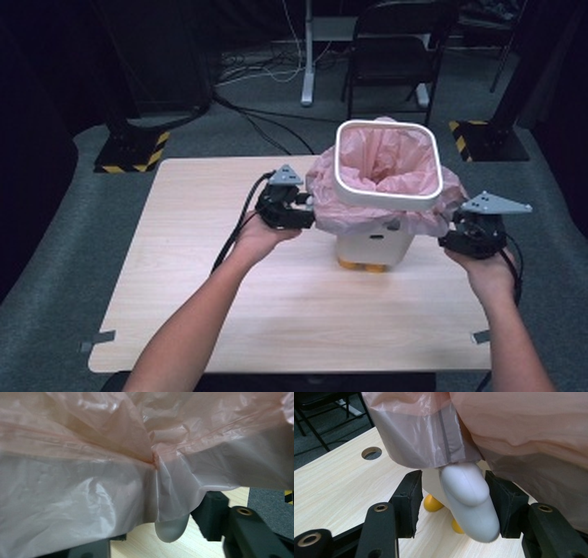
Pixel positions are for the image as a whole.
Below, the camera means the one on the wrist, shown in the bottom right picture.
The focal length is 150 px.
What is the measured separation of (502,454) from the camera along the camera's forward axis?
0.073m

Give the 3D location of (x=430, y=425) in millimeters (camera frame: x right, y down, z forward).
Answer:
(-5, -25, 74)

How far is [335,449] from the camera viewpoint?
0.383m

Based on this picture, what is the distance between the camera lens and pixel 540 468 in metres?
0.068

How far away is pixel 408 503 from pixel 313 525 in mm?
288

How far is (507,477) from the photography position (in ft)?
0.284

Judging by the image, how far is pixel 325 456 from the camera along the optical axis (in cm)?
36.5

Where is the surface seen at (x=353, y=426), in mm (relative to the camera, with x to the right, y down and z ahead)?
(-857, -473, 1462)

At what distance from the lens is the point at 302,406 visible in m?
0.921

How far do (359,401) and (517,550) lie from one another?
2.085m

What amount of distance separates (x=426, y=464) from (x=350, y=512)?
0.889 ft

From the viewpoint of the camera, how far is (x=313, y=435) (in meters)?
1.348

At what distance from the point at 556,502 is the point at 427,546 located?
0.734 feet

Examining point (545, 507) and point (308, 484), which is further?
point (308, 484)

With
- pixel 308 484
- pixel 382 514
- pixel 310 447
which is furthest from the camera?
pixel 310 447

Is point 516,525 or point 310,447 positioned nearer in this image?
point 516,525

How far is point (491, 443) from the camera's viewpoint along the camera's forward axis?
7.3cm
